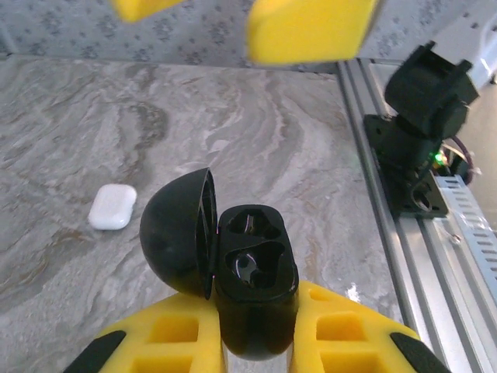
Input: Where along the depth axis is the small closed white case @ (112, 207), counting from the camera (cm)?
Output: 33.9
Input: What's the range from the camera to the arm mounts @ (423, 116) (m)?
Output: 0.330
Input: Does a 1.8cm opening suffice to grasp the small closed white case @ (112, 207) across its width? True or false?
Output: false
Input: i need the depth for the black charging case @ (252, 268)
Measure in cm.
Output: 7.8
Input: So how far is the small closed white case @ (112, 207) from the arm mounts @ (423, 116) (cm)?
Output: 35.7
